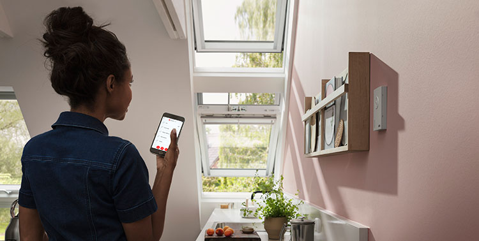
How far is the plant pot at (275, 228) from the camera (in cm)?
225.4
